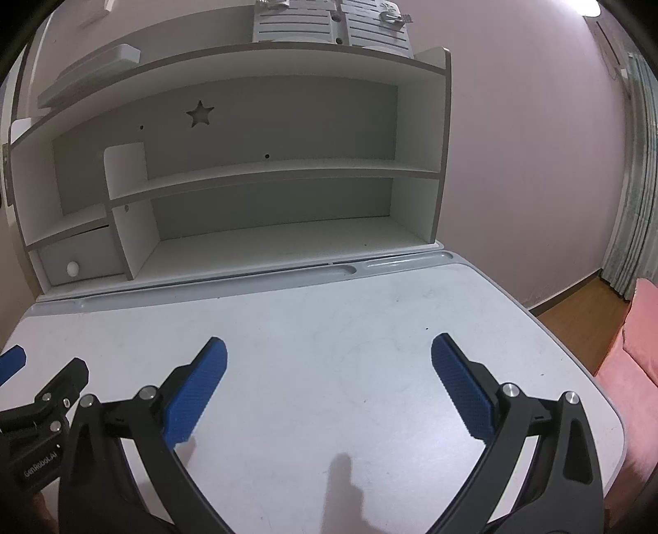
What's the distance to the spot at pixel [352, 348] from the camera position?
234 millimeters
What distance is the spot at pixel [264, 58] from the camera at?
241 millimeters
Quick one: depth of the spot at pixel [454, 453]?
140 millimeters
